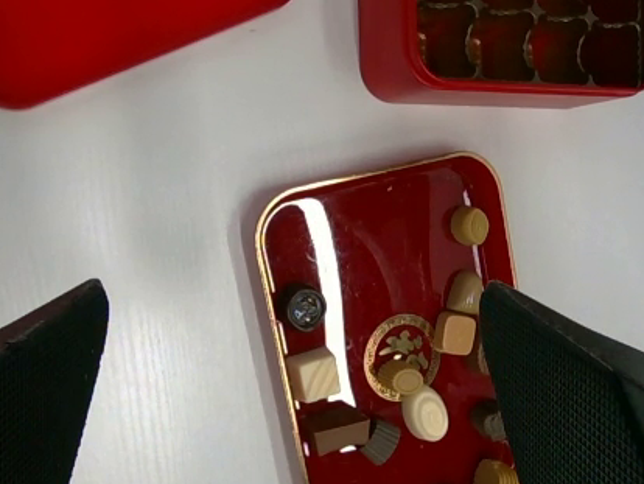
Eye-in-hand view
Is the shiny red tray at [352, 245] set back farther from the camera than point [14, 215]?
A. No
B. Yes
B
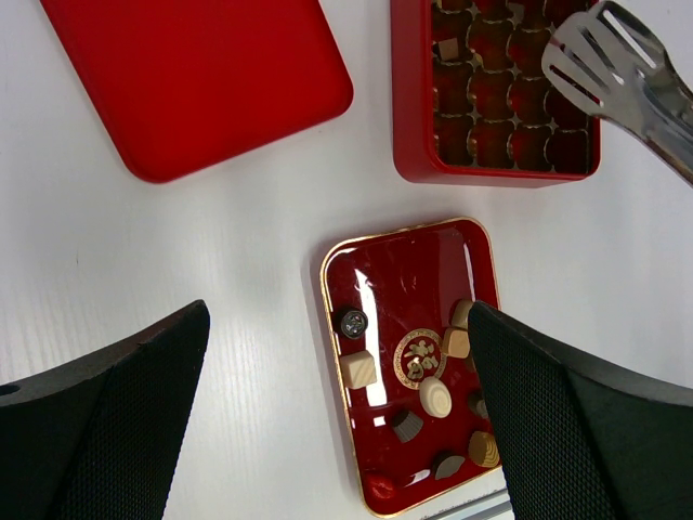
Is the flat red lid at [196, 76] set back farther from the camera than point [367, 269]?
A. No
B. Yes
A
